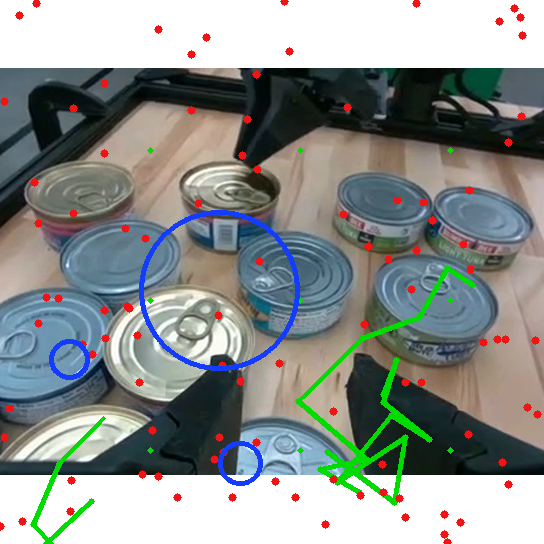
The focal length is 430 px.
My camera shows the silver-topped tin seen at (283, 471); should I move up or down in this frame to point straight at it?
Down.
